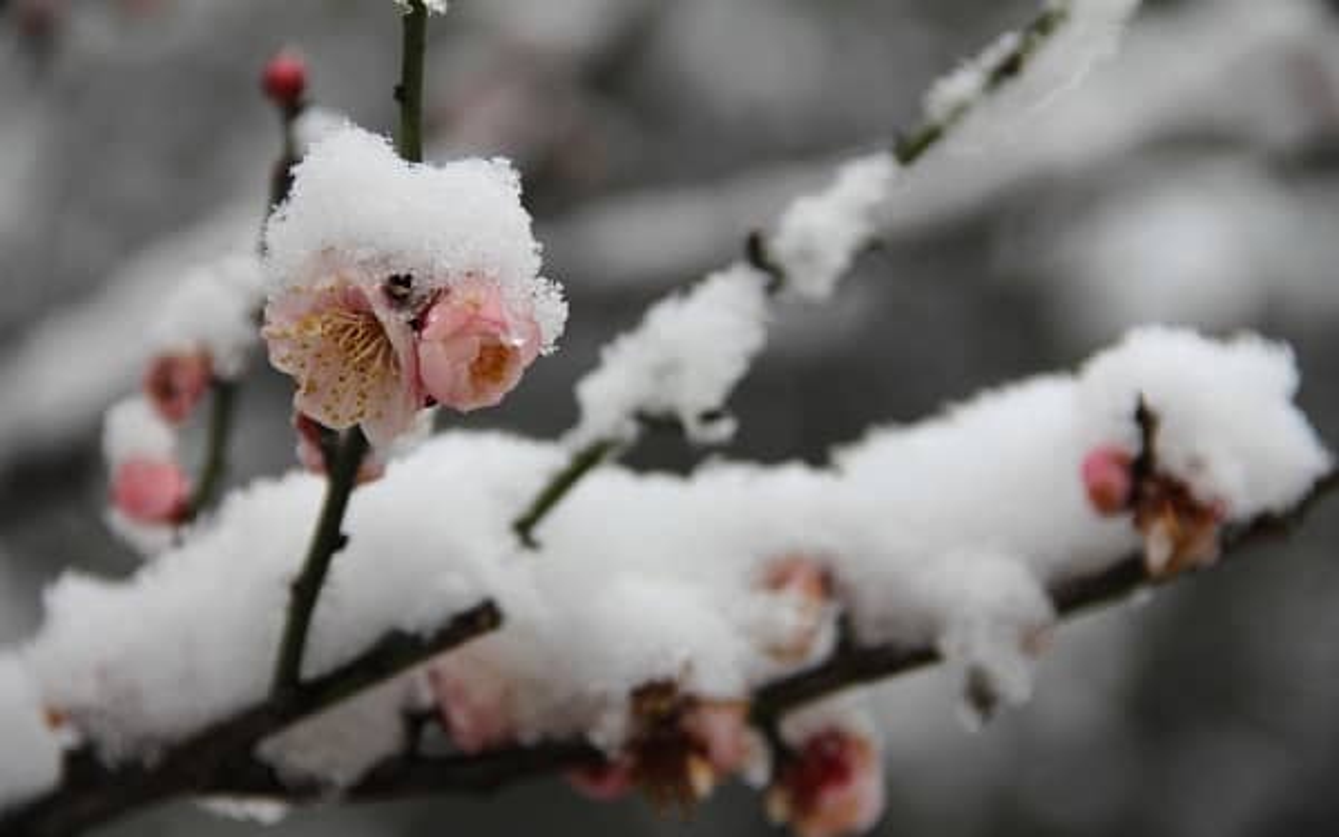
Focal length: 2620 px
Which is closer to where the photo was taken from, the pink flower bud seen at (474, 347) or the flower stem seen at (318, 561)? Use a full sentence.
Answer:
Out of the pink flower bud seen at (474, 347) and the flower stem seen at (318, 561), closest to the camera is the pink flower bud.
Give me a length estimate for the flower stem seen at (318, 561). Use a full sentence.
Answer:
Based on the photo, the length of the flower stem seen at (318, 561) is estimated at 1.7 in.
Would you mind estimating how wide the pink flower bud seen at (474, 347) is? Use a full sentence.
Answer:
The real-world width of the pink flower bud seen at (474, 347) is close to 0.7 in.
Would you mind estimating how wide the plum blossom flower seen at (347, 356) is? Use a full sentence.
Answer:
The true width of the plum blossom flower seen at (347, 356) is 1.0 in.
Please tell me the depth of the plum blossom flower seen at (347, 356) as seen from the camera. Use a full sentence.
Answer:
The depth at the plum blossom flower seen at (347, 356) is 14.3 in.
